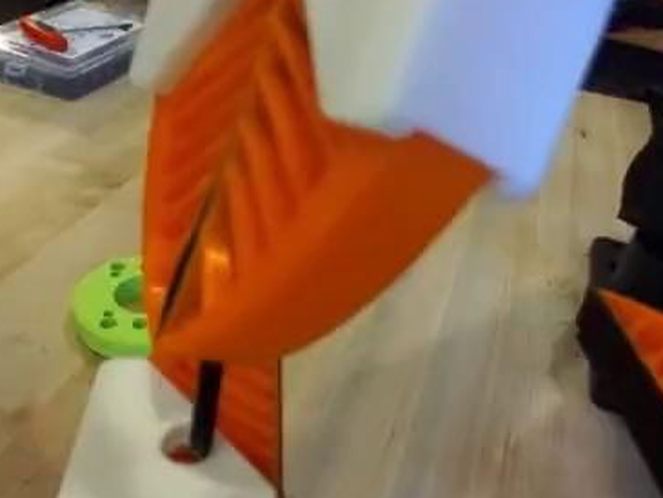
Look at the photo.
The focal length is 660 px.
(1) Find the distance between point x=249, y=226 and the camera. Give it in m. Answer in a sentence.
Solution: Point x=249, y=226 appears at a camera distance of 0.126 metres.
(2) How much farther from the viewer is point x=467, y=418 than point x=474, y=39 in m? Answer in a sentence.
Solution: The front-to-back separation from point x=474, y=39 back to point x=467, y=418 is 0.292 metres.
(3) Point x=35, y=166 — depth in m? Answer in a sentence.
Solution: The camera's distance to point x=35, y=166 comes out to 0.558 metres.
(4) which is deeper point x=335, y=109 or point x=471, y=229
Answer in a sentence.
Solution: For point x=335, y=109 versus point x=471, y=229, the deeper object is point x=471, y=229.
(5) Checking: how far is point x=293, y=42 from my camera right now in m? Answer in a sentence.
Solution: The scene depth at point x=293, y=42 is 0.126 metres.
